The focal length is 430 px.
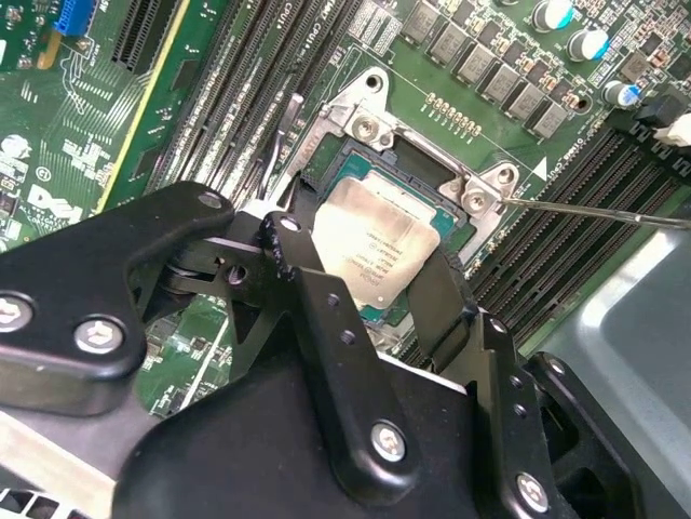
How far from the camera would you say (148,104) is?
111 mm

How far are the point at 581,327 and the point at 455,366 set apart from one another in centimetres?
8.9

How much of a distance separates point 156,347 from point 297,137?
11.1cm

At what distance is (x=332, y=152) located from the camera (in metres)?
0.147

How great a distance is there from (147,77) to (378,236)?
0.304 ft

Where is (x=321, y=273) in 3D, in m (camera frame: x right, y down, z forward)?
(-0.005, 0.004, 0.096)

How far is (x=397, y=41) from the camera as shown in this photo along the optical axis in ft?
0.435

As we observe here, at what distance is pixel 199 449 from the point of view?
56mm

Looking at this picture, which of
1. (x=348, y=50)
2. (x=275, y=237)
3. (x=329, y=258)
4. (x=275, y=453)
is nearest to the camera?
(x=275, y=453)

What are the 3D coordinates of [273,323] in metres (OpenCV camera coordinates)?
(-0.016, 0.015, 0.095)

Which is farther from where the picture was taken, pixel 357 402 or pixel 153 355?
pixel 153 355

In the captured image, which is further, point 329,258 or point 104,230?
point 329,258

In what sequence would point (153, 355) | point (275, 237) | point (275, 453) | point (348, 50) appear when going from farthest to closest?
point (153, 355) → point (348, 50) → point (275, 237) → point (275, 453)

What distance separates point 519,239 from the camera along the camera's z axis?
0.527 ft

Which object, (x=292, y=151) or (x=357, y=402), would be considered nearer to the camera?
(x=357, y=402)

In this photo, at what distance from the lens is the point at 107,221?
8.3cm

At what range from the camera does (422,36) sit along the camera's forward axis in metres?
0.129

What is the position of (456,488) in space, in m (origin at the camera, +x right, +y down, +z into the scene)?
(0.018, 0.038, 0.069)

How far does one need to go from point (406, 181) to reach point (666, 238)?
0.103 m

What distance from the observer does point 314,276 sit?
0.093 m

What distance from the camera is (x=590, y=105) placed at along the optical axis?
14.1 cm

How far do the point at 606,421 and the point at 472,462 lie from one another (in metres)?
0.049

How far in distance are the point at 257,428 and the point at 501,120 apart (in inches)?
4.93
